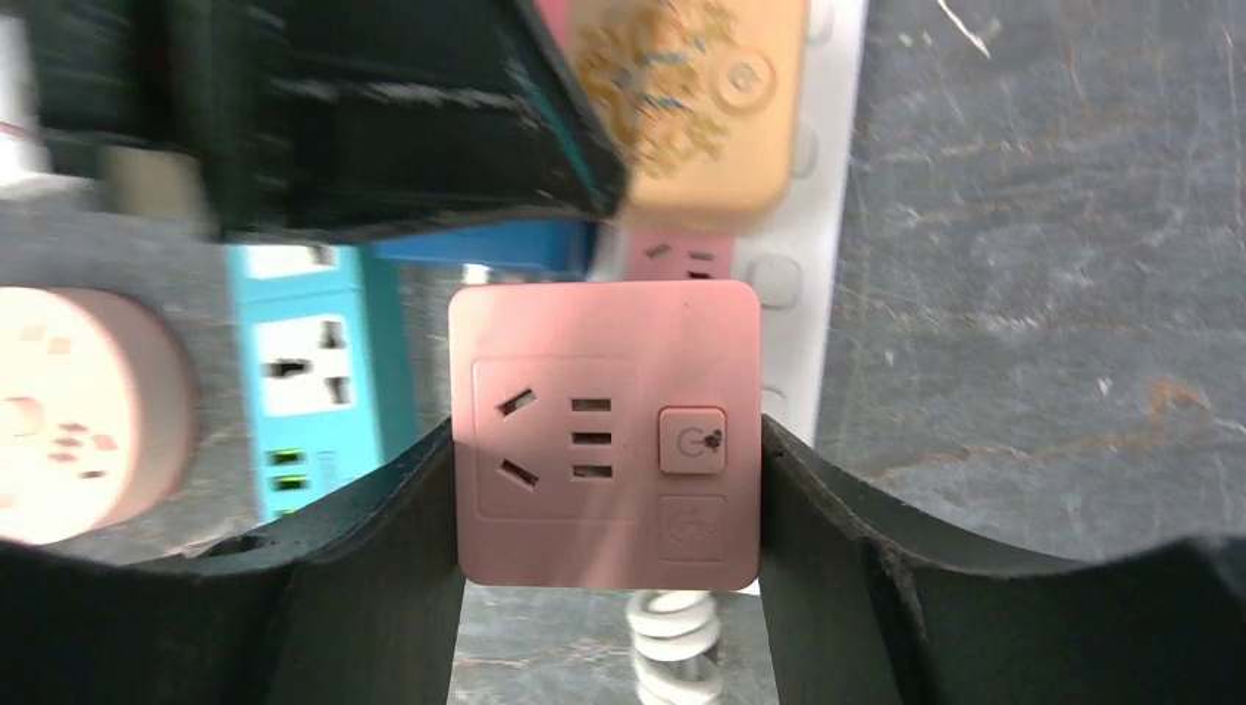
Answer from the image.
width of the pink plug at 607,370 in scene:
2.3 inches
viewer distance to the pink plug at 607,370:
4.7 inches
